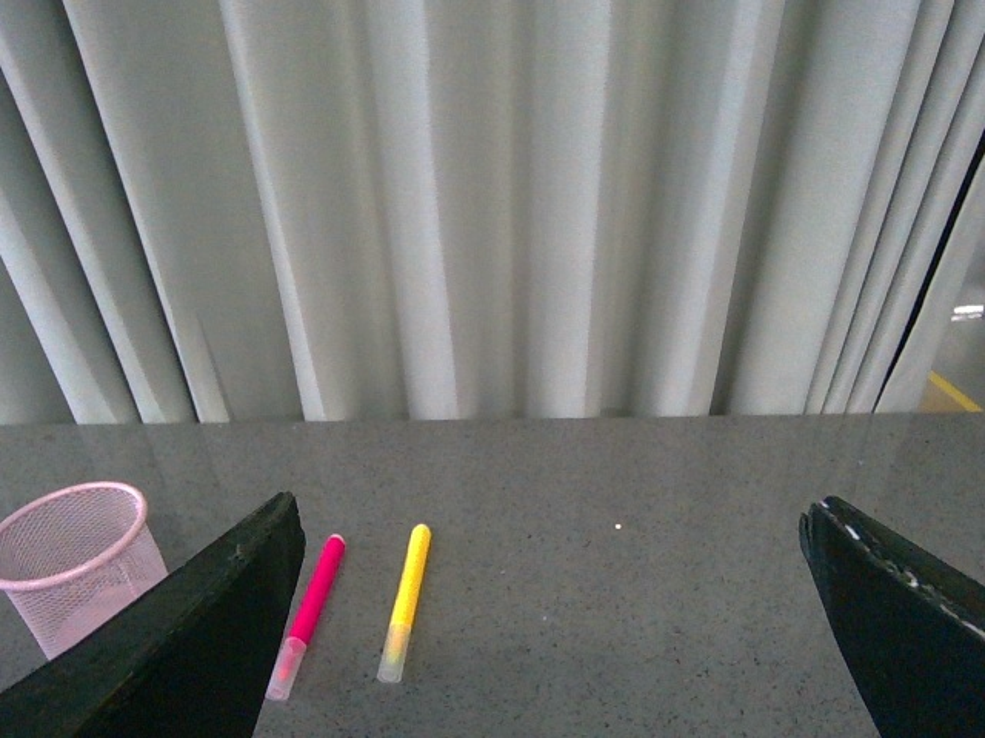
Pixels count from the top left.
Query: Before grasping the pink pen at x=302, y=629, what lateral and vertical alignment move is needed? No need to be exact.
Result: You'd go 137 mm left and 283 mm down.
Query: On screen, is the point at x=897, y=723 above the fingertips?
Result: No.
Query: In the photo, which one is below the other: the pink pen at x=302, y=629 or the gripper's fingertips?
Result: In the photo, the pink pen at x=302, y=629 is below the gripper's fingertips.
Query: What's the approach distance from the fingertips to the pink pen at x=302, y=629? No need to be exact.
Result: Around 193 mm to go.
